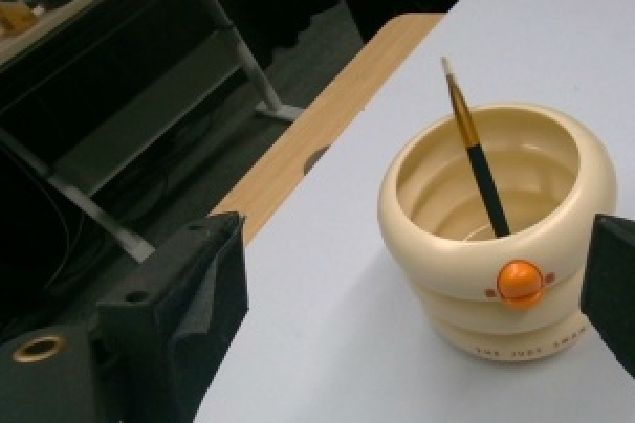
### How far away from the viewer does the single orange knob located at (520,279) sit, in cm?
16.7

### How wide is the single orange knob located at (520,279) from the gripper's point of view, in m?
0.019

